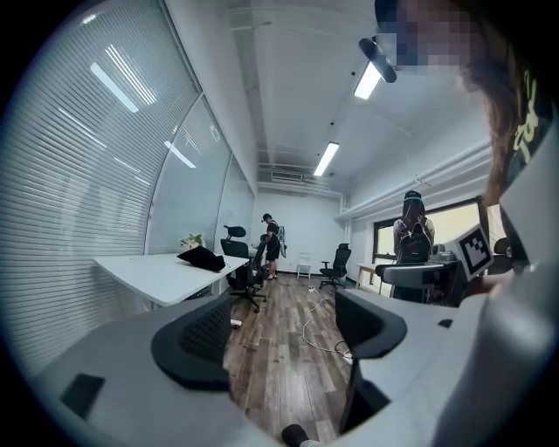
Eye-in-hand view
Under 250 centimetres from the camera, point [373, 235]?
no
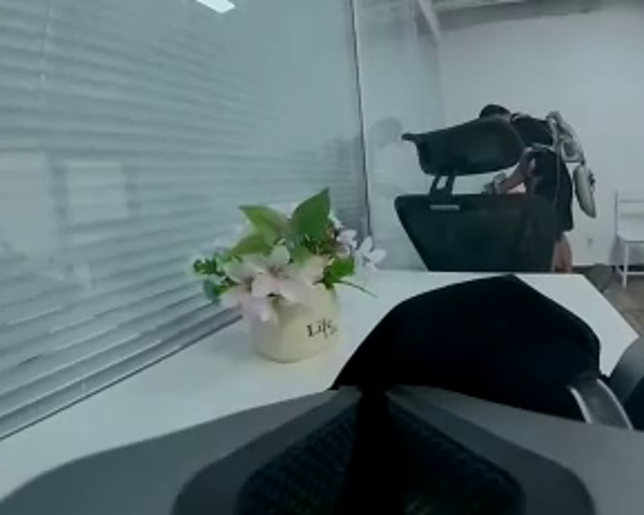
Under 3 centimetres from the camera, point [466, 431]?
no
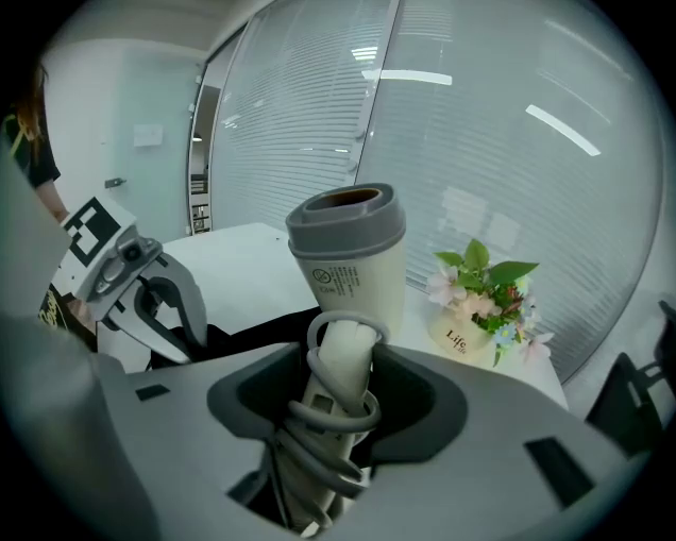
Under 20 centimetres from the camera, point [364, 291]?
yes
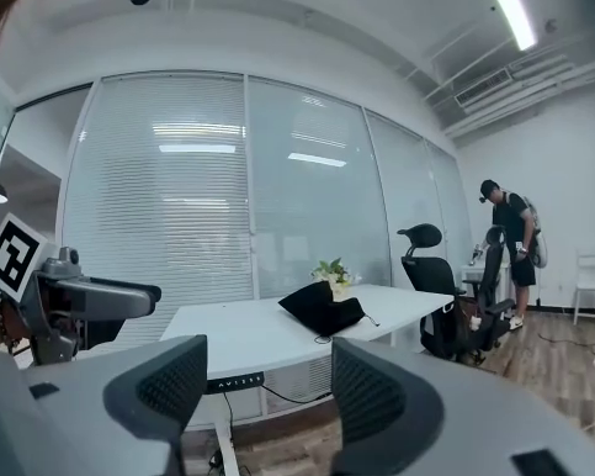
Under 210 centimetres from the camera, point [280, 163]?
yes
